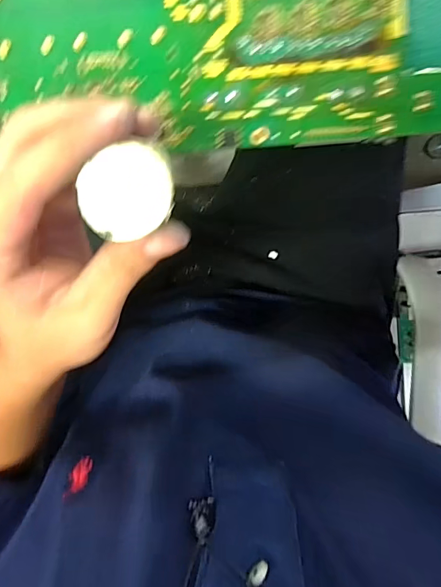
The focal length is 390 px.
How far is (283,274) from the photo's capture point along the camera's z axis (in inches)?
17.37

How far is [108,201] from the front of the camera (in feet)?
0.400

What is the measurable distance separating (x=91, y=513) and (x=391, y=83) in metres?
0.276

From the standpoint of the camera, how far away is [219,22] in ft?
0.638

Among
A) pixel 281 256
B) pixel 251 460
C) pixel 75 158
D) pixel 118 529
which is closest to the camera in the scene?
pixel 75 158

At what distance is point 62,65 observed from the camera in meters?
0.189

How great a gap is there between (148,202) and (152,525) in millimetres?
172

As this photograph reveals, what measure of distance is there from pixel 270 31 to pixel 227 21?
0.023 m

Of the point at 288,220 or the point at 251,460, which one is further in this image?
the point at 288,220

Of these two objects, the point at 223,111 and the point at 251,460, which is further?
the point at 251,460

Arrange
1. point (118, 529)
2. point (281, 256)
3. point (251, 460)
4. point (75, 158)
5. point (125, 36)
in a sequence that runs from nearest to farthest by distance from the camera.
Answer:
point (75, 158)
point (125, 36)
point (118, 529)
point (251, 460)
point (281, 256)

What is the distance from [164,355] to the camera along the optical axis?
1.187ft

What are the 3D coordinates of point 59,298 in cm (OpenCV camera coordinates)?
(-6.7, 0.1, 15.1)

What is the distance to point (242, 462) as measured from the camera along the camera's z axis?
0.242m

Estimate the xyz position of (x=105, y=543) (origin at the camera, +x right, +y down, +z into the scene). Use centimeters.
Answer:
(-6.1, 12.5, 20.3)

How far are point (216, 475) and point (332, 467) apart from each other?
0.062m

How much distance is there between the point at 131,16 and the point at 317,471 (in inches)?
10.26

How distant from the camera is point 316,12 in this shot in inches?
7.80

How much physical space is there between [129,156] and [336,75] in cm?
14.1

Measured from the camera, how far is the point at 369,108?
0.207m

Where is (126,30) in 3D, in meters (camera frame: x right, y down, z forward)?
(-0.051, -0.139, 0.188)

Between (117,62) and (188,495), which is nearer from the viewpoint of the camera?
(117,62)

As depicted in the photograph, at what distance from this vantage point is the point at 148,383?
1.092 ft
